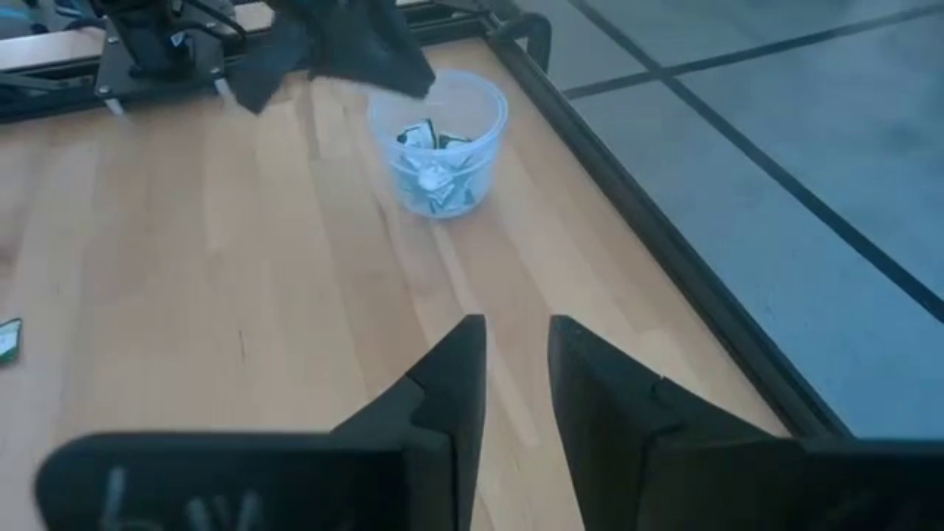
(1) What's the lateral misalignment of the green packet relative to the jaws?
Solution: Laterally, the green packet lies away from the gripper tips by 0.341m to the left.
(2) From the wrist camera, does the black frame rail at (723,316) show up left or right of the gripper?
Solution: In this image, the black frame rail at (723,316) sits on the gripper's right.
(3) Would the gripper still be short of the black frame rail at (723,316) after advancing 0.1m in the direction it points?
Solution: yes
